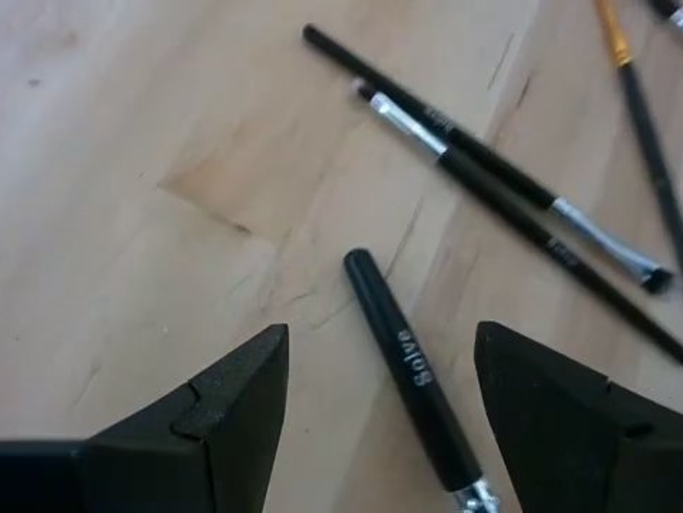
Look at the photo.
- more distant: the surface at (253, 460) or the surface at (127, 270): the surface at (127, 270)
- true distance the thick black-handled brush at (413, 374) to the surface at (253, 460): 6.4 cm
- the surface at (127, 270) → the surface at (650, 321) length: 16.6 cm
